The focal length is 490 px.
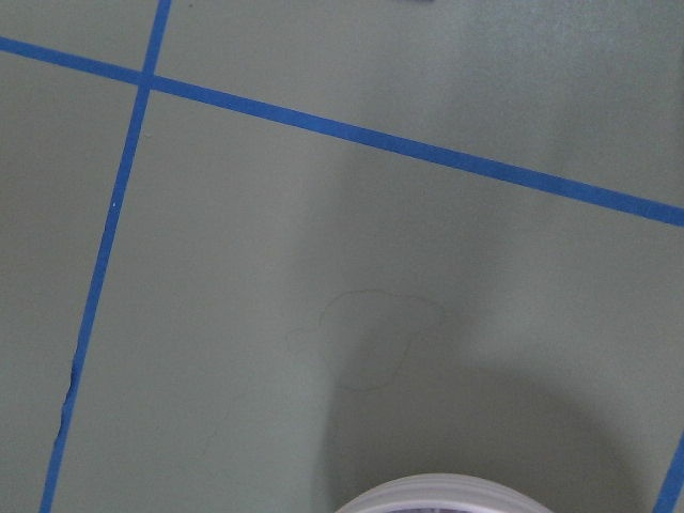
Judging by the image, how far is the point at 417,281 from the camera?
1.023 feet

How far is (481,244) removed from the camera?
30.2 cm

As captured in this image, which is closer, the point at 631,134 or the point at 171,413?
the point at 631,134

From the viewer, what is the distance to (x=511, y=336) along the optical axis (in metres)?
0.300

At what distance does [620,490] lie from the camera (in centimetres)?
28.9

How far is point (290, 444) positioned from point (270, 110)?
0.226 metres

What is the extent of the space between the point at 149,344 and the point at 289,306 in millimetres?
113

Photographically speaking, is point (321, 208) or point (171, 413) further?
point (171, 413)

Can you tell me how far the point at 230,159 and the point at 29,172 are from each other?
0.555 ft

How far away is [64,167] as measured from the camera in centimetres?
37.1

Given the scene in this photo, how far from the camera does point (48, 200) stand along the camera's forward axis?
376 millimetres

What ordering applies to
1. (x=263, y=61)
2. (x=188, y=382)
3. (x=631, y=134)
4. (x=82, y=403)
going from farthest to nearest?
(x=82, y=403)
(x=188, y=382)
(x=263, y=61)
(x=631, y=134)

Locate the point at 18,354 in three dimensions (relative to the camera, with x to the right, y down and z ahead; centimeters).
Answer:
(-25.7, 7.9, 39.1)

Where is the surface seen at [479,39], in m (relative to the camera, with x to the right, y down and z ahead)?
(0.081, -0.129, 0.296)

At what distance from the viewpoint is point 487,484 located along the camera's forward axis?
0.255 meters

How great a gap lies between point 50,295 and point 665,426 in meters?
0.427

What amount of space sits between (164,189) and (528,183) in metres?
0.245

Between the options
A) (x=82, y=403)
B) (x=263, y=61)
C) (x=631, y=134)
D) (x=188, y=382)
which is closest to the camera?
(x=631, y=134)

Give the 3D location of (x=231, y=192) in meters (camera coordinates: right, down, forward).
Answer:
(-0.077, -0.043, 0.340)

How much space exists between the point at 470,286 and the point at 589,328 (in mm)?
71

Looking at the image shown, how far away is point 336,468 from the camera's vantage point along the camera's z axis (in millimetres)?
331

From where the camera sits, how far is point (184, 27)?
0.342 meters

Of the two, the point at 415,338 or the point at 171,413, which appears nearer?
the point at 415,338
